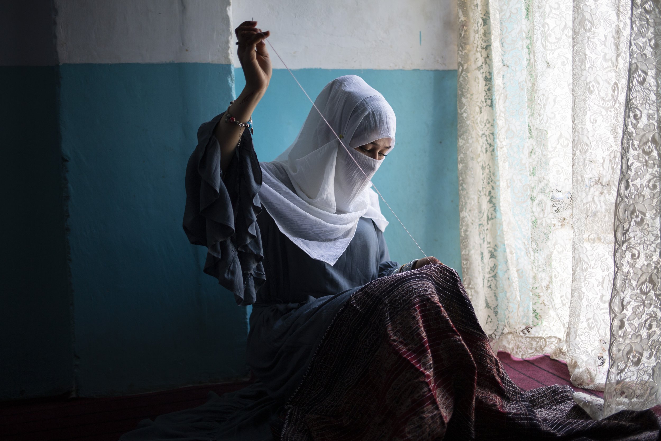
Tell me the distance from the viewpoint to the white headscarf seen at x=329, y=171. 131.3 centimeters or so.
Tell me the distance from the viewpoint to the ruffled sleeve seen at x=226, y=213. 114.0 centimeters or so.
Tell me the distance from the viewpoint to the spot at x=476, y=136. 171.0 centimeters or so.
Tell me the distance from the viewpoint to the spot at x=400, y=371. 101.3 centimeters or so.
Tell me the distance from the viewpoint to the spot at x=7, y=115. 146.4 centimeters or so.
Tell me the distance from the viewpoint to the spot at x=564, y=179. 154.6 centimeters or so.
